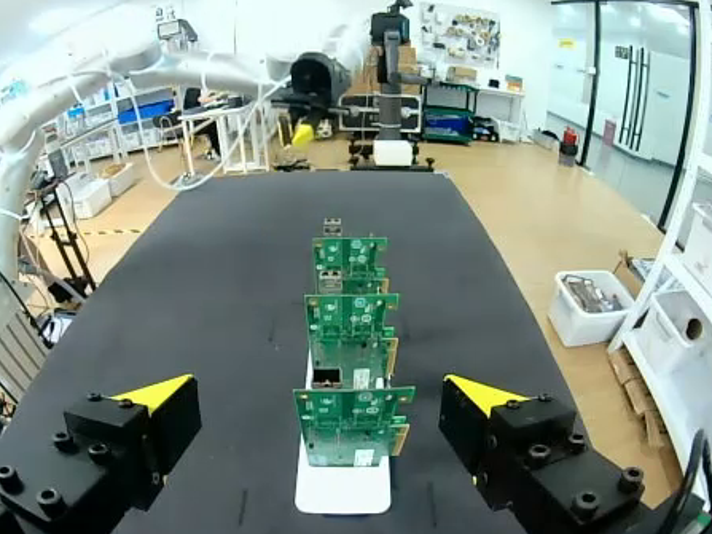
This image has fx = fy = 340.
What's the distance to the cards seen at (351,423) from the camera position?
about 18.9cm
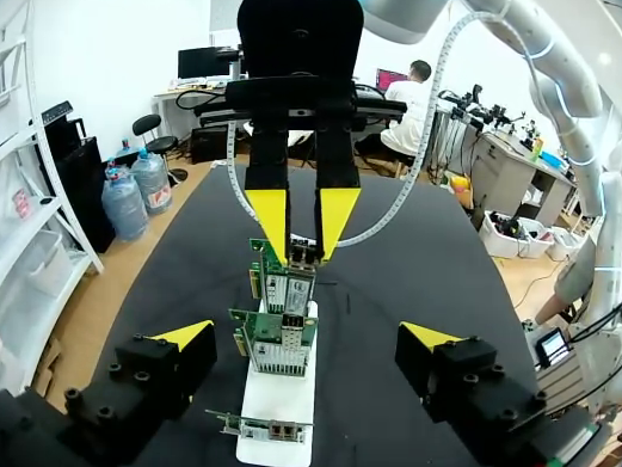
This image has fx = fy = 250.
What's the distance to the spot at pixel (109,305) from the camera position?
about 102.1cm
